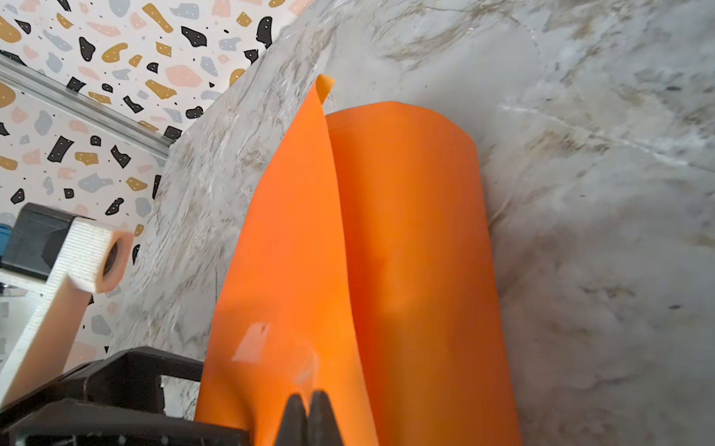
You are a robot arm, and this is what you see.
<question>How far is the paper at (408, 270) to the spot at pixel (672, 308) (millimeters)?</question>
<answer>Around 90 mm.</answer>
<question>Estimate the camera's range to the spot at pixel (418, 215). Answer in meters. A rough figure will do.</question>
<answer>It's 0.15 m away.</answer>
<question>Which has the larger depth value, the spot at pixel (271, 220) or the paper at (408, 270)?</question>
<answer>The spot at pixel (271, 220), by depth.</answer>
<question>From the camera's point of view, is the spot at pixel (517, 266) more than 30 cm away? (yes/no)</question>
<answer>No.</answer>
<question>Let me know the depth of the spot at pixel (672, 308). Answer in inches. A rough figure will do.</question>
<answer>Roughly 6 in.</answer>
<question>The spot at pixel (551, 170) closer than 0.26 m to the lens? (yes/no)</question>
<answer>Yes.</answer>
